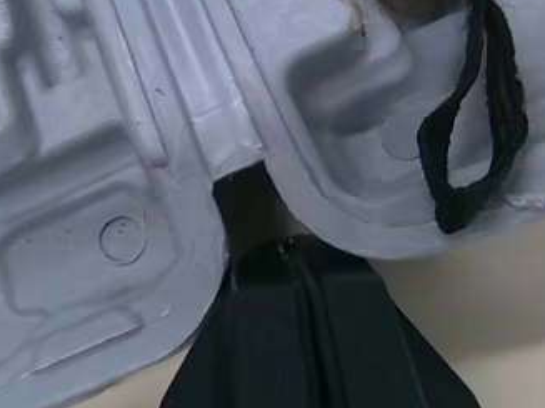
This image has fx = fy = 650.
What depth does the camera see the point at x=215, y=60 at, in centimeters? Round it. 9
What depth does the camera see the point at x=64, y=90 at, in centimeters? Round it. 10
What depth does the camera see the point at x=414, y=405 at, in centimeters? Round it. 6
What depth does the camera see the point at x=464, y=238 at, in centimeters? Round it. 8
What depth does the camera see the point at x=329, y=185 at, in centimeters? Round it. 8
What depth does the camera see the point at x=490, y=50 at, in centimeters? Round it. 9
